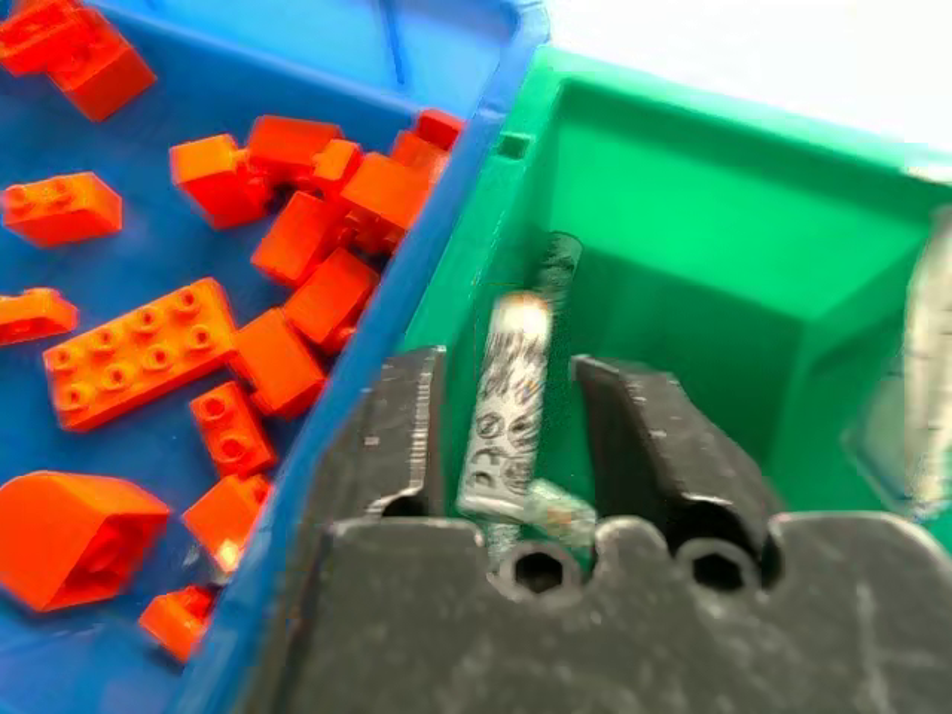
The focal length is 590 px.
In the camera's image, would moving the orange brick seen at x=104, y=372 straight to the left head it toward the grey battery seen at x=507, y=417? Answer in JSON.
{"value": "no"}
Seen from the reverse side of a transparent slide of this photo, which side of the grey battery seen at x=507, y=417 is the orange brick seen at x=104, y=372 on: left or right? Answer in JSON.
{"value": "right"}
